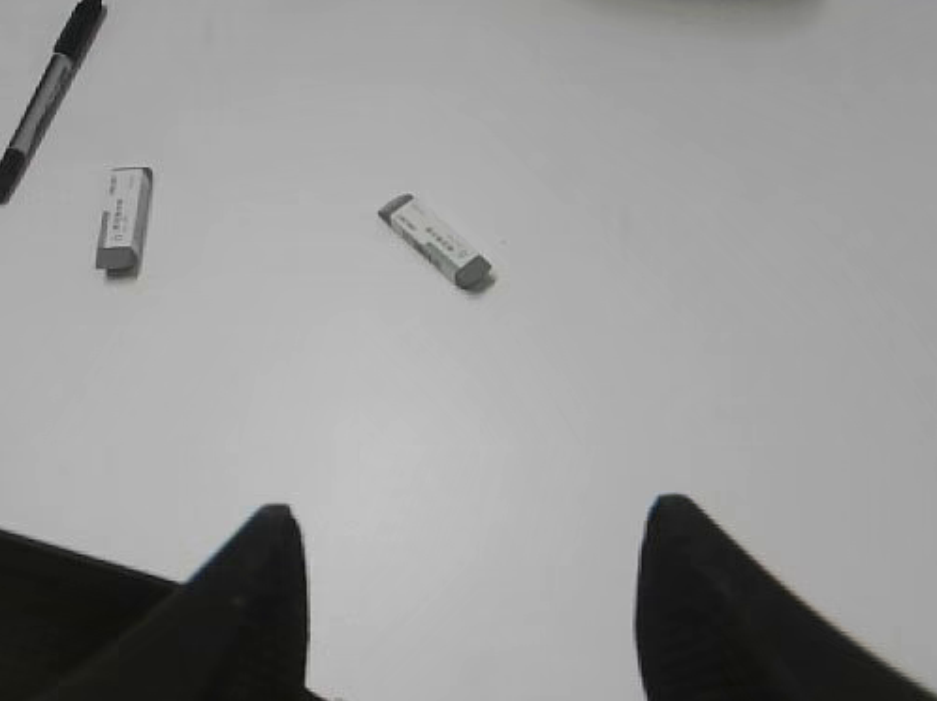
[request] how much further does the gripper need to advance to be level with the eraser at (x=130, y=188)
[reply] 13.0 in.
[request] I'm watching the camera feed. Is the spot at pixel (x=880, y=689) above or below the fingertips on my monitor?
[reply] Below.
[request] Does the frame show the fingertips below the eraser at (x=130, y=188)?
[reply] Yes.
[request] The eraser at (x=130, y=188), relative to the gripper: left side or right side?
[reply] Left.
